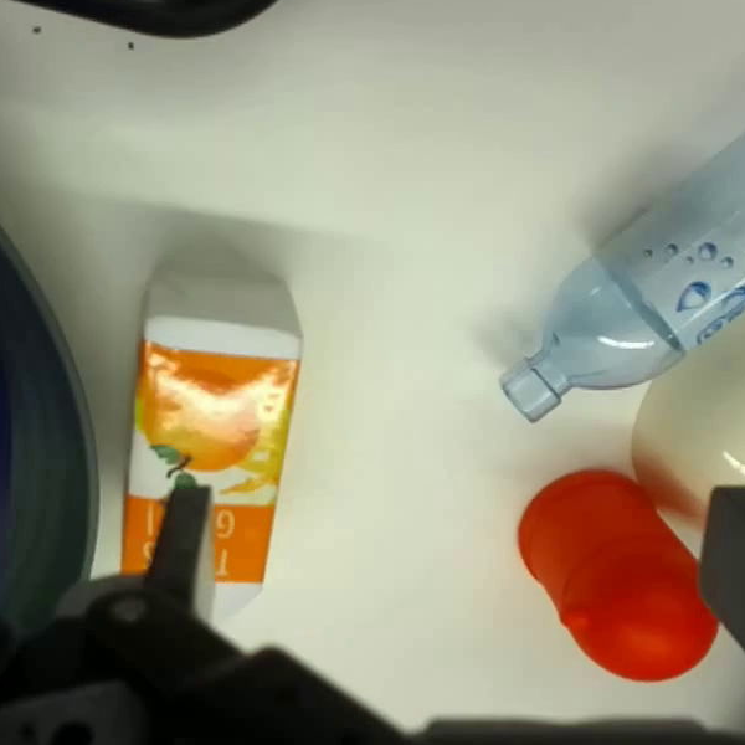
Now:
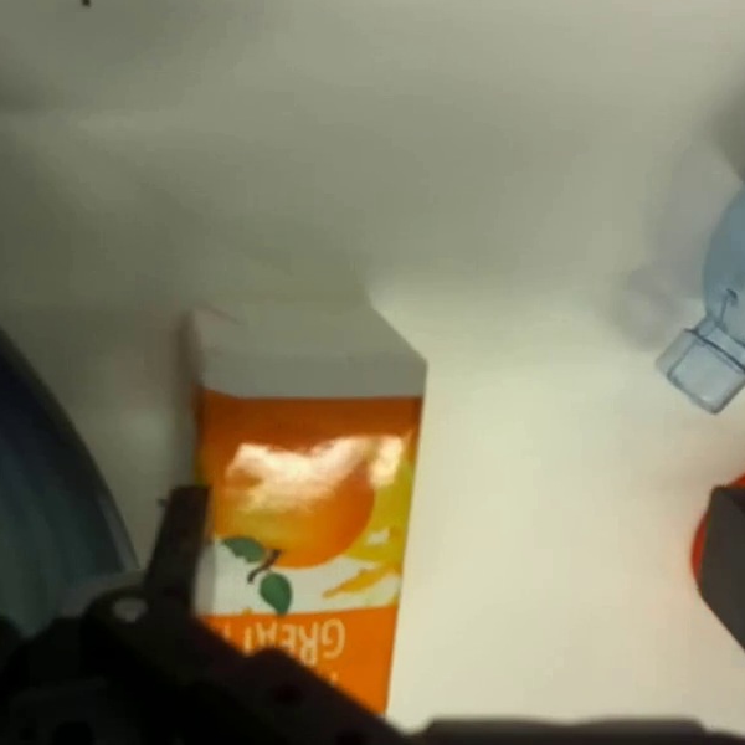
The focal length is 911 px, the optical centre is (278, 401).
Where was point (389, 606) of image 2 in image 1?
[267, 506]
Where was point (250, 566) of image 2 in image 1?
[169, 466]
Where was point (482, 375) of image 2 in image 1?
[376, 361]
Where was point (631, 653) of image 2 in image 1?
[462, 593]
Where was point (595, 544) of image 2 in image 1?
[445, 504]
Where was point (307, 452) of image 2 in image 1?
[214, 390]
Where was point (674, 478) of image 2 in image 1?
[507, 466]
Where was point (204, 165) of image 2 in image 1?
[193, 173]
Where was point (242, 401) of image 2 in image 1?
[180, 348]
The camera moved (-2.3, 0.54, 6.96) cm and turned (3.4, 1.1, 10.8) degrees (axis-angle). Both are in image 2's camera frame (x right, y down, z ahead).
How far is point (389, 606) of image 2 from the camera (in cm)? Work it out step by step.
Match in image 1: (267, 506)
Lens distortion: small
With the camera's turn undone = (267, 506) rotated by (-3.4, -1.1, -10.8) degrees = (275, 563)
Shift in x = 275 − 389 = -114 px
Pixels from centre = 275 − 278 = -3 px
Depth = (focal length × move right − pixels from centre × move ahead) ÷ shift = (911 × (-2.3) − (-3) × 6.96) ÷ (-114) = (-2095.3 − (-20.88)) ÷ (-114) = -2074.42 ÷ (-114) = 18.2 cm
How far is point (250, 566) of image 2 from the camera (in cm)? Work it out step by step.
Match in image 1: (169, 466)
Lens distortion: small
With the camera's turn undone = (169, 466) rotated by (-3.4, -1.1, -10.8) degrees = (170, 542)
Shift in x = 170 − 250 = -80 px
Pixels from centre = 170 − 278 = -108 px
Depth = (focal length × move right − pixels from centre × move ahead) ÷ shift = (911 × (-2.3) − (-108) × 6.96) ÷ (-80) = (-2095.3 − (-751.68)) ÷ (-80) = -1343.62 ÷ (-80) = 16.8 cm
